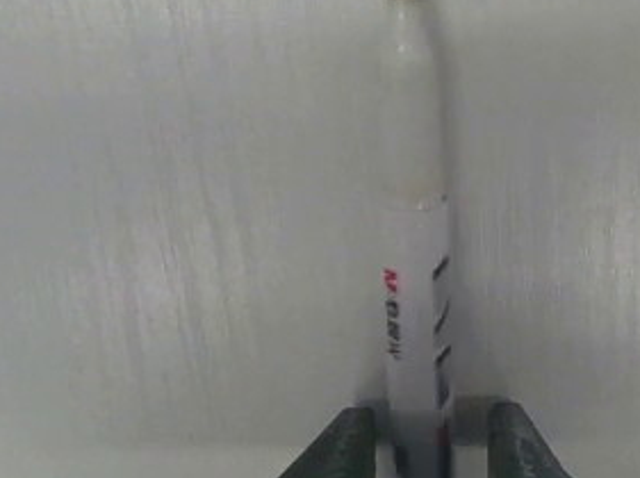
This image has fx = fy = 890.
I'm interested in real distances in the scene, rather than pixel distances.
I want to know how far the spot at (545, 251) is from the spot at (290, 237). 0.039 meters
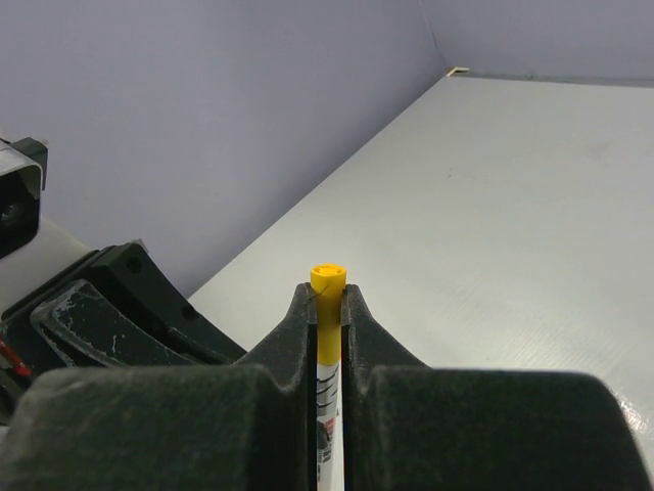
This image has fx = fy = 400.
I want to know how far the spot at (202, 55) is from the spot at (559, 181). 0.521 meters
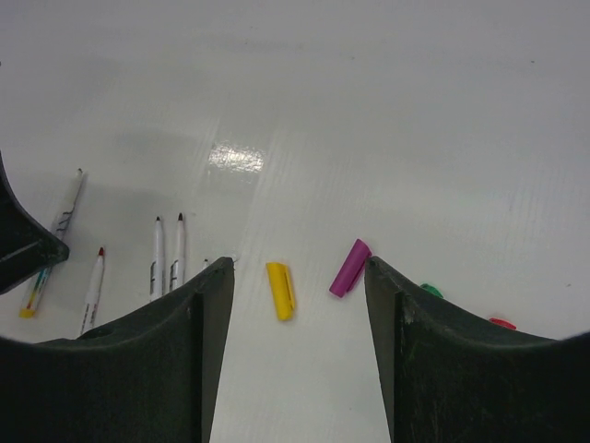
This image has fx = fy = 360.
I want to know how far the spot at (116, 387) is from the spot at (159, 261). 0.236 meters
